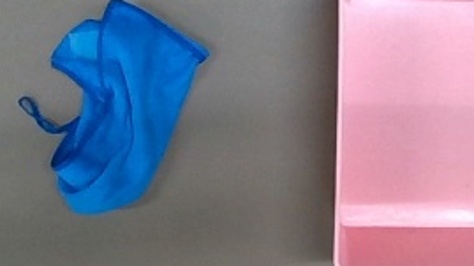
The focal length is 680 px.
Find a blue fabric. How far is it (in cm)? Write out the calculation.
Location: (133, 66)
Edge pixels: (58, 183), (159, 22)
Apparent size = √((159 - 58)² + (183 - 22)²) = 190 px
Real size ≈ 17.5 cm
Depth = focal length × real size / apparent size = 680 × 17.5 / 190 = 62.6 cm
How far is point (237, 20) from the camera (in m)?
0.626
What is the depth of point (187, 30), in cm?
62.8
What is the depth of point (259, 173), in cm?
64.7
